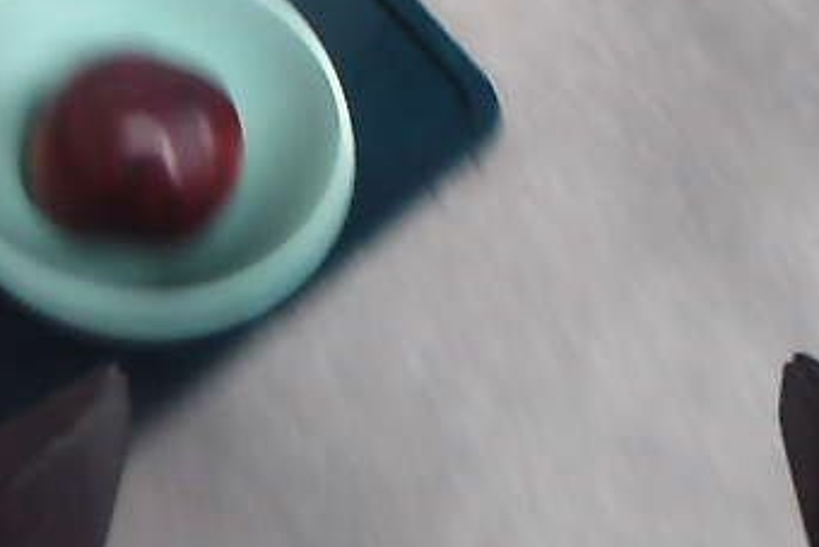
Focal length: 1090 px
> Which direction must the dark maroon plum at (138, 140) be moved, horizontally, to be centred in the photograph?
right
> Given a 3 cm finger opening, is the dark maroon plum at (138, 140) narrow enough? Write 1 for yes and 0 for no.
0
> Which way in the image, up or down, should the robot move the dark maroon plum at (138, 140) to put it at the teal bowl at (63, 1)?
up
